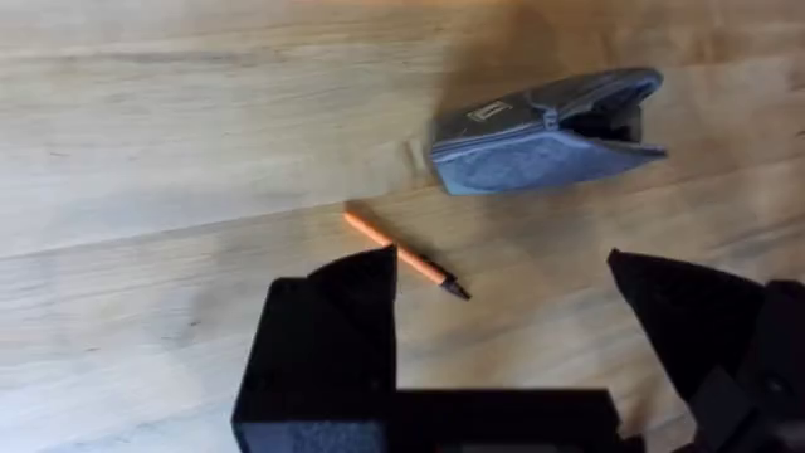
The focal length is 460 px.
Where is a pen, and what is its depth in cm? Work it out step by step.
Position in the image: (425, 268)
Edge pixels: (343, 216), (469, 295)
Size in pixels = sqrt((469 - 343)**2 + (295 - 216)**2) = 149 px
Real size ~ 14.5 cm
Distance = focal length * real size / size in pixels = 460 * 14.5 / 149 = 44.8 cm
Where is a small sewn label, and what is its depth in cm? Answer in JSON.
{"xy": [479, 115], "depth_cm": 41.1}
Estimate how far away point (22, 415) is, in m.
0.318
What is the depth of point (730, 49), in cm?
59.3
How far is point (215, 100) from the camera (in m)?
0.370
